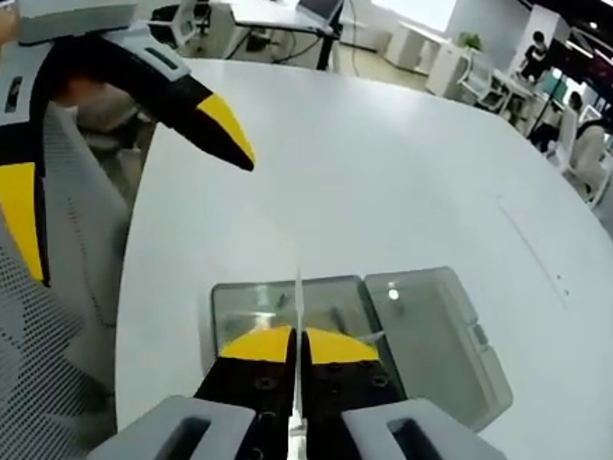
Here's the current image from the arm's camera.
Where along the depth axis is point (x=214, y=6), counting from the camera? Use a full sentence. The distance from the camera to point (x=214, y=6) is 1521mm.
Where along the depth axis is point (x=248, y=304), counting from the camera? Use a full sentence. The distance from the camera to point (x=248, y=304) is 218mm.
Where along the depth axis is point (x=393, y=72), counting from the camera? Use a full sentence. The distance from the camera to point (x=393, y=72) is 3771mm.
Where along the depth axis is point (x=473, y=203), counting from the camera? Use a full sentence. The distance from the camera to point (x=473, y=203) is 441mm.
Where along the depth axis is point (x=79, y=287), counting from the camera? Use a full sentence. The distance from the camera to point (x=79, y=287) is 193mm.
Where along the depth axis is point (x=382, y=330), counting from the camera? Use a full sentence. The distance from the camera to point (x=382, y=330) is 211mm.
